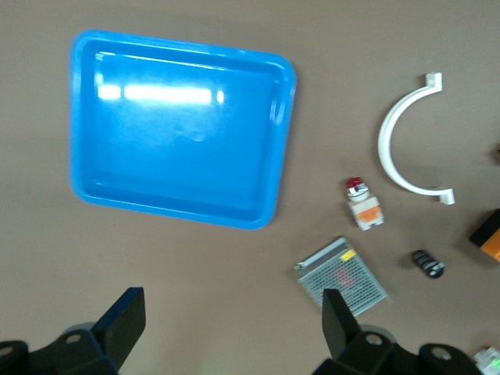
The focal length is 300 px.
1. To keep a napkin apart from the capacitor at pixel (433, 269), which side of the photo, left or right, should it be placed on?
left
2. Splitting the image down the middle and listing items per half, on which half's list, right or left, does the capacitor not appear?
left
